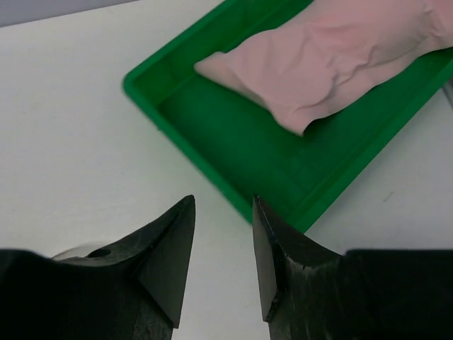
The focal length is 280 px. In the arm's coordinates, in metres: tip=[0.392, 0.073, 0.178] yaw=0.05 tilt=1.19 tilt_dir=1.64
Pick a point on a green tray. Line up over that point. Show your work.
Green tray: at (231, 138)
Where the gripper would land: (237, 232)
Gap right in the picture ≈ -0.005 m
Gap up in the picture ≈ 0.112 m
Picture right, in the arm's axes = (cos(yaw), sin(yaw)) = (cos(0.05), sin(0.05)) = (0.999, 0.050)
Picture up, in the arm's axes = (-sin(yaw), cos(yaw)) = (-0.050, 0.999)
Move = gap right × picture right + gap up × picture up = -0.005 × (0.999, 0.050) + 0.112 × (-0.050, 0.999) = (-0.011, 0.112) m
Target = tip + move = (0.392, 0.073) + (-0.011, 0.112) = (0.381, 0.185) m
Length of the move = √((-0.011)² + 0.112²) = 0.113 m
Already lined up (within 0.02 m)? 0.113 ≥ 0.02, so no
